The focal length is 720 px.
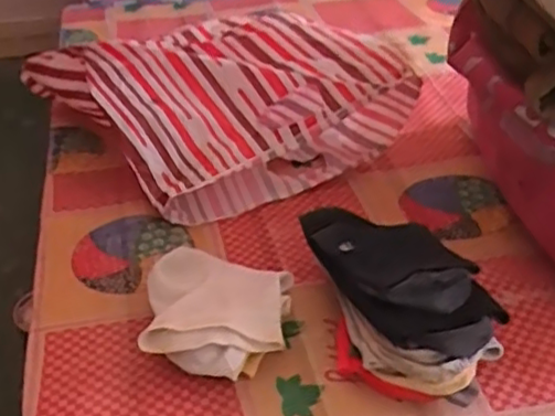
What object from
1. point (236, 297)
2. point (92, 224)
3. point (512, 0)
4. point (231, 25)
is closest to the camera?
point (512, 0)

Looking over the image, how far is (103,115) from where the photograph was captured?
2.635 feet

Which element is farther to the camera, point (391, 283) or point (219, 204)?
point (219, 204)

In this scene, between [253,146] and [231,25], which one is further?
[231,25]

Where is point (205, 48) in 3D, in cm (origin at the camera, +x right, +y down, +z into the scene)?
(-7.8, -17.4, 77.7)

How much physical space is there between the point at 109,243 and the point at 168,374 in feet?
0.577

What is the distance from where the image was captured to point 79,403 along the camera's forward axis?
51.4 cm

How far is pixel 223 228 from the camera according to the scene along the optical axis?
26.98 inches

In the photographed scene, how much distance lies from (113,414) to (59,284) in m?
0.153

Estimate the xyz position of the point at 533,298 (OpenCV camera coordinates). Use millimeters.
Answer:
(208, 74, 592)

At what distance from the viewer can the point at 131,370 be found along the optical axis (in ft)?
1.775

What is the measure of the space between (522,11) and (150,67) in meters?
0.422

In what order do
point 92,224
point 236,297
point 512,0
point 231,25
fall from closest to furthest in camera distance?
point 512,0
point 236,297
point 92,224
point 231,25

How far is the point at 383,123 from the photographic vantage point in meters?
0.753

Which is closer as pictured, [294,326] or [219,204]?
[294,326]

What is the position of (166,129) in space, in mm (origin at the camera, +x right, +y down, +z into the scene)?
(-120, -84, 766)

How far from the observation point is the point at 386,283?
52.0 cm

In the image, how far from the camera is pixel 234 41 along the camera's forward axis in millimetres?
775

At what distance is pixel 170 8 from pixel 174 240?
0.563 meters

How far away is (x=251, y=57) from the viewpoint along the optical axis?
80.1cm

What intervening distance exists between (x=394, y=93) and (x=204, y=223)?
234 mm

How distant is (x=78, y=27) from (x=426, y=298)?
76.4cm

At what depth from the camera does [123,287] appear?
2.020 feet
